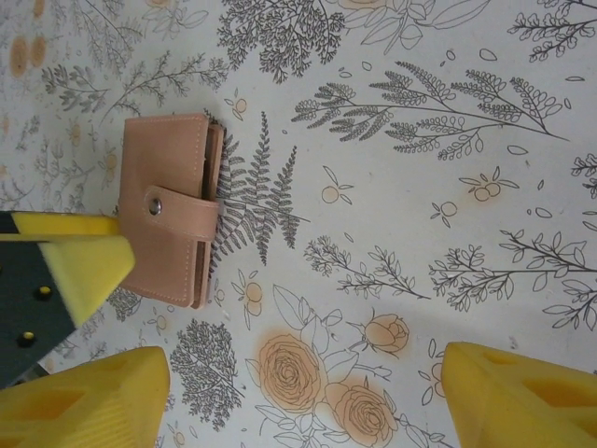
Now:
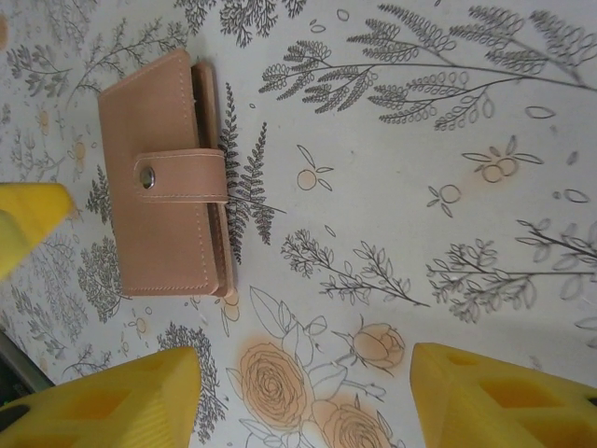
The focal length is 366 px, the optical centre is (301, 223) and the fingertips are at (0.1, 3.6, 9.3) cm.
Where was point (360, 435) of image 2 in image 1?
[368, 412]
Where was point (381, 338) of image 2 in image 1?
[389, 326]
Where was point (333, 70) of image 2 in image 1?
[357, 108]
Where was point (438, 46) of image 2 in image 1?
[442, 96]
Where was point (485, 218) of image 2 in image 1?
[476, 228]
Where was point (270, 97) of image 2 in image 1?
[301, 126]
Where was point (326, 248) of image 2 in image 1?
[345, 251]
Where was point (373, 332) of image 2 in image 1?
[382, 322]
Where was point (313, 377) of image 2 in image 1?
[328, 363]
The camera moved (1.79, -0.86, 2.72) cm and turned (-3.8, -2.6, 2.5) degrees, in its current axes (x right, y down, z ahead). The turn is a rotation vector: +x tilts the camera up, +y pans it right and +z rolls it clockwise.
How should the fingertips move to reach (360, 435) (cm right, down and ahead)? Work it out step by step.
Match in image 1: (368, 412)
Lens distortion: small
Corrected for the turn = (368, 412) rotated by (3.8, 2.6, -2.5) degrees = (390, 381)
Parallax in y = 381 - 435 = -54 px
Pixels from centre = 381 - 223 = 158 px
Depth = (focal length * move down - pixels from centre * move ahead) / parallax = (366 * (-0.86) - 158 * 2.72) / (-54) = (-314.76 - 429.76) / (-54) = -744.52 / (-54) = 13.8 cm
Right of the camera = (x - centre x) * depth / focal length = (360 - 301) * 13.8 / 366 = 2.2 cm
Down from the camera = (y - centre y) * depth / focal length = (435 - 223) * 13.8 / 366 = 8.0 cm
Offset = (right, down, depth) - fingertips = (2.2, 8.0, 13.8) - (0.1, 3.6, 9.3) = (2.1, 4.4, 4.5) cm
Would the fingertips close on that exact spot? no
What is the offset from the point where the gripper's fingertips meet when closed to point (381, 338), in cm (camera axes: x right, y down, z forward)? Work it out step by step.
Match in image 1: (389, 326)
Lens distortion: small
Corrected for the turn = (389, 326) rotated by (3.8, 2.6, -2.5) degrees = (409, 297)
Parallax in y = 297 - 338 = -41 px
Pixels from centre = 297 - 223 = 74 px
Depth = (focal length * move down - pixels from centre * move ahead) / parallax = (366 * (-0.86) - 74 * 2.72) / (-41) = (-314.76 - 201.28) / (-41) = -516.04 / (-41) = 12.6 cm
Right of the camera = (x - centre x) * depth / focal length = (381 - 301) * 12.6 / 366 = 2.8 cm
Down from the camera = (y - centre y) * depth / focal length = (338 - 223) * 12.6 / 366 = 4.0 cm
Offset = (right, down, depth) - fingertips = (2.8, 4.0, 12.6) - (0.1, 3.6, 9.3) = (2.7, 0.4, 3.3) cm
Would the fingertips close on that exact spot? no
